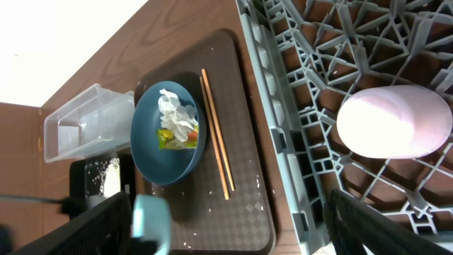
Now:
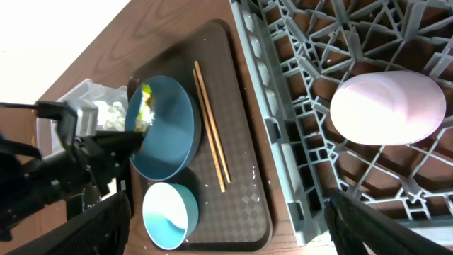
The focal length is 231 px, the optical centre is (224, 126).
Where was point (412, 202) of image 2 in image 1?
[418, 216]
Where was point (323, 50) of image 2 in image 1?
[329, 62]
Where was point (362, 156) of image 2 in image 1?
[367, 168]
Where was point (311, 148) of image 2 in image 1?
[316, 158]
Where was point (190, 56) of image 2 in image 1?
[198, 64]
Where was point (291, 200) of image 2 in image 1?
[296, 211]
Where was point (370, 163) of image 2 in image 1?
[375, 176]
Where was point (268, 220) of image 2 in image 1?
[272, 230]
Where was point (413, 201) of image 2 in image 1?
[419, 216]
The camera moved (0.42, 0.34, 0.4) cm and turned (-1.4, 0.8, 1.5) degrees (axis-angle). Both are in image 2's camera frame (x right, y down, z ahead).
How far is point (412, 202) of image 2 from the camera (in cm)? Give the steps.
Match in image 1: (418, 216)
Lens distortion: small
Without the rotation = (418, 216) rotated by (1.4, -0.8, -1.5) degrees = (413, 204)
Disparity in y = 204 - 202 = 2 px, too small to triangulate
Depth by eye ≈ 24.6 cm
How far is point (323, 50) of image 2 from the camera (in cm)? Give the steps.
Match in image 1: (329, 62)
Lens distortion: small
Without the rotation = (329, 62) rotated by (1.4, -0.8, -1.5) degrees = (324, 54)
Disparity in y = 54 - 50 = 4 px, too small to triangulate
Depth by eye ≈ 31.6 cm
